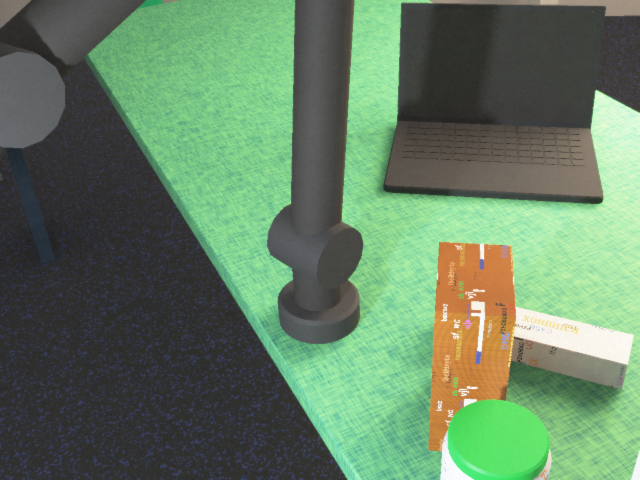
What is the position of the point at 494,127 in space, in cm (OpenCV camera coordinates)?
(27.5, -17.7, 125.3)

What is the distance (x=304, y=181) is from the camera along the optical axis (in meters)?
0.797

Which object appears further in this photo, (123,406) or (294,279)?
(123,406)

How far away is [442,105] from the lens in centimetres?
126.6

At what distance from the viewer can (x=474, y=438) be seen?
62.9 centimetres

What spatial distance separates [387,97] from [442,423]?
77.3 cm

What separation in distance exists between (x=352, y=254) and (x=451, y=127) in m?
0.484

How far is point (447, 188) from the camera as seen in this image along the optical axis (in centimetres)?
111.7

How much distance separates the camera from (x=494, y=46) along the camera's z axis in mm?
1220

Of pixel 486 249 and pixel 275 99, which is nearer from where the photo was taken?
pixel 486 249

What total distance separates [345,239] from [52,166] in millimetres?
2022

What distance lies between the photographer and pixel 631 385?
2.683 feet

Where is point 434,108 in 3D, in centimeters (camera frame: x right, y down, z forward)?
(18.3, -21.0, 127.0)

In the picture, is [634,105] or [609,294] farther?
[634,105]

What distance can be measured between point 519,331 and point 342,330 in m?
0.191

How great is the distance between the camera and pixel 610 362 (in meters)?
0.800

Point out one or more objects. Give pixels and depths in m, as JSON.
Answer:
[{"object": "box", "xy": [470, 330], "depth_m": 0.666}]

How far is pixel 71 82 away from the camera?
316.4 cm
